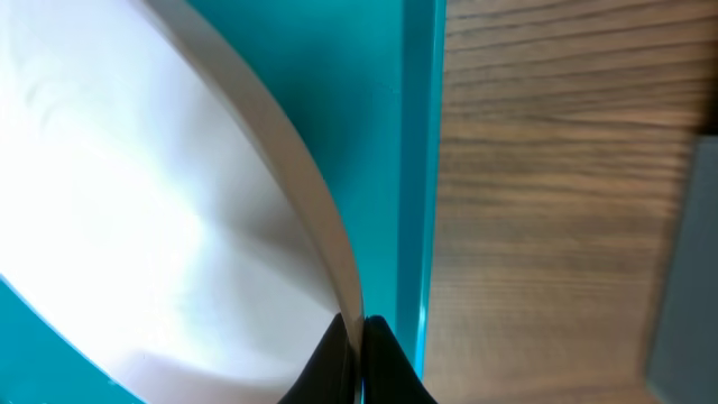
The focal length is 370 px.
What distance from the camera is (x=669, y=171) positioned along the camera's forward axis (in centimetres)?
18.4

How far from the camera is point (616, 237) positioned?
19.7cm

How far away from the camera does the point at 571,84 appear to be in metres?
0.172

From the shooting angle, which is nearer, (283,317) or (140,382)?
(283,317)

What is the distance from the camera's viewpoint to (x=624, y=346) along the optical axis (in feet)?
0.722

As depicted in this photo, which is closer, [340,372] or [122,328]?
[340,372]

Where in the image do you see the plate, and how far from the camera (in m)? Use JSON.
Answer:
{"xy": [147, 202], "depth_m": 0.122}

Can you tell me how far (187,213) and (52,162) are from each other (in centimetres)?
5.3

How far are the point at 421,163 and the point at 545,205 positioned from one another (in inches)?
2.85

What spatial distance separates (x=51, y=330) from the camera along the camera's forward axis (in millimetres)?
228

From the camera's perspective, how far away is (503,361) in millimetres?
227

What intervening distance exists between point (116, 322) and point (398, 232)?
13.3 centimetres

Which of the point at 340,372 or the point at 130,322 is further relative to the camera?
the point at 130,322

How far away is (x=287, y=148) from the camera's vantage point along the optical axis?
0.085m

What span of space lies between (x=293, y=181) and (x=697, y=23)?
0.199 metres

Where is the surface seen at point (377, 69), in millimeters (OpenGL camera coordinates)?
(8, 63, -171)

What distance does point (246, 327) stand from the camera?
12.7 centimetres

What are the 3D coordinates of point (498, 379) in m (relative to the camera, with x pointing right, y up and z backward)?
(0.088, -0.113, -0.232)
